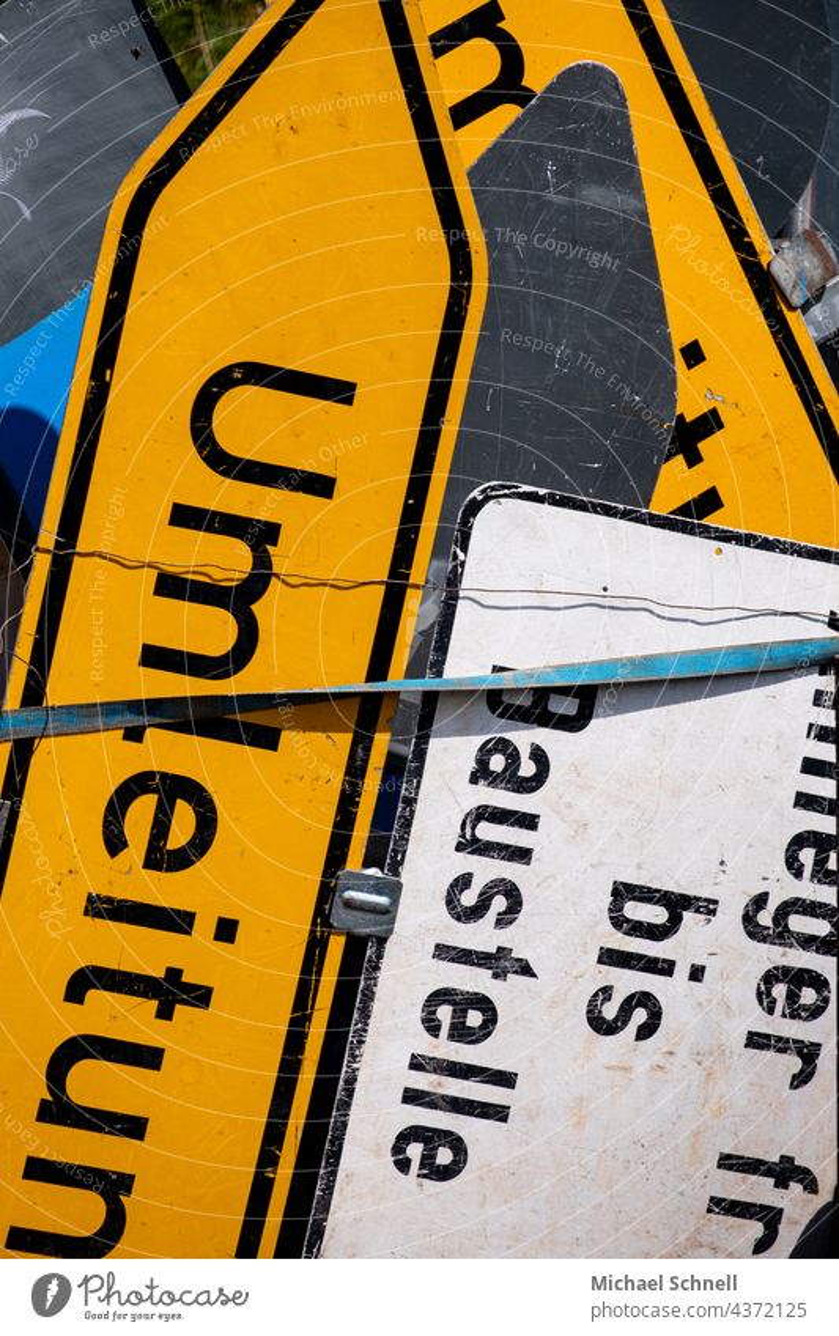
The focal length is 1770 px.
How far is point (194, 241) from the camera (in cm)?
161.4
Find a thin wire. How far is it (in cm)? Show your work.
Pixel: (430, 584)
Endpoints: (40, 553), (820, 616)
Apparent span = √((820 - 40)² + (616 - 553)²) = 783 px
True span ≈ 73.0 cm
Distance from the camera = focal length · true span / apparent span = 1770 · 73.0 / 783 = 165.0 cm
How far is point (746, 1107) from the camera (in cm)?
172.4
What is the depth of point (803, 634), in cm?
170.0
